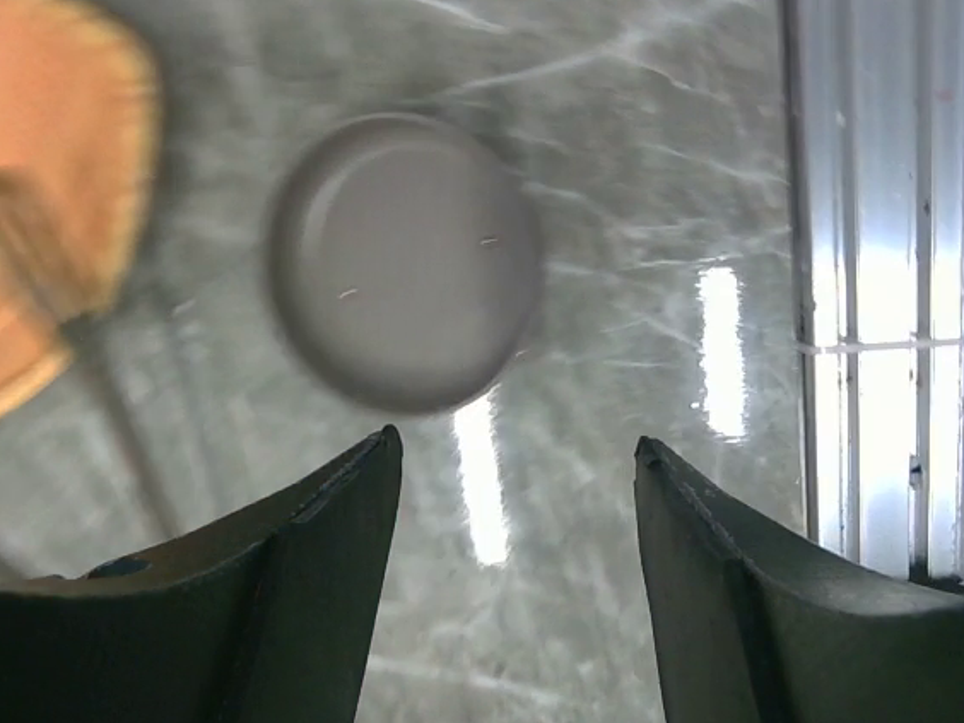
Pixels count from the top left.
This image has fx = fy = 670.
Does the orange plate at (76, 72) lie closer than 400 mm to the tips of the claw? (Y/N)
Y
